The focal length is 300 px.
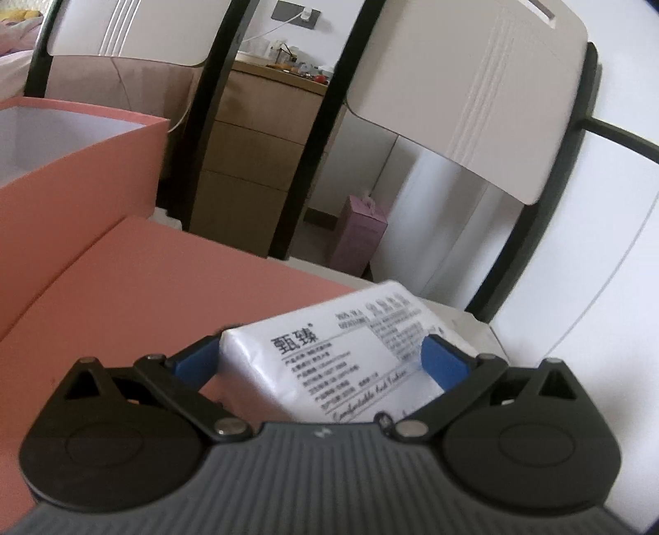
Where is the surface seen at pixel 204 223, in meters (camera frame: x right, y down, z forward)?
(-0.353, -0.130, 0.878)

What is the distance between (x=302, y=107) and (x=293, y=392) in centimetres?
76.1

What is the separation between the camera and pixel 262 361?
0.105 metres

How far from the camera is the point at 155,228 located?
0.846 ft

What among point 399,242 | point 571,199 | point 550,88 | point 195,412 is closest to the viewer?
point 195,412

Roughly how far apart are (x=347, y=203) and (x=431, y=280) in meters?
0.519

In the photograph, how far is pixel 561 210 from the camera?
33.5 centimetres

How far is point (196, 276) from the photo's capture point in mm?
232

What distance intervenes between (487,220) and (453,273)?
13.3 cm

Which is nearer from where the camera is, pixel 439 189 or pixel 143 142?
pixel 143 142

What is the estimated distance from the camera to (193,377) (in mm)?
100

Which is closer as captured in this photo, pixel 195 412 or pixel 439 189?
pixel 195 412

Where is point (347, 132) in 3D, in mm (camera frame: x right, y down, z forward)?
(106, -539, 1153)

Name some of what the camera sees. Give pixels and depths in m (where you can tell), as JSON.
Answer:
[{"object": "tissue pack", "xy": [350, 362]}, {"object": "pink lid", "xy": [124, 296], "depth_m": 0.183}]

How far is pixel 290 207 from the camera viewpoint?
340 millimetres

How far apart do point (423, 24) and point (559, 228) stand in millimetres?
320

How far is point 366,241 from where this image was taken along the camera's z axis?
1047 millimetres

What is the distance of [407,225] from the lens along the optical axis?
0.877 metres
